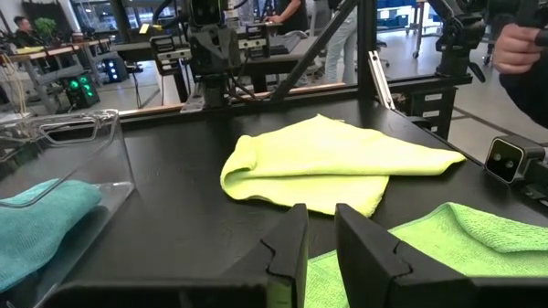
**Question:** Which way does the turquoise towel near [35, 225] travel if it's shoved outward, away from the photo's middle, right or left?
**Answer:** left

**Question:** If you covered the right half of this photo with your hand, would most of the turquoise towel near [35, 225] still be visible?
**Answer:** yes

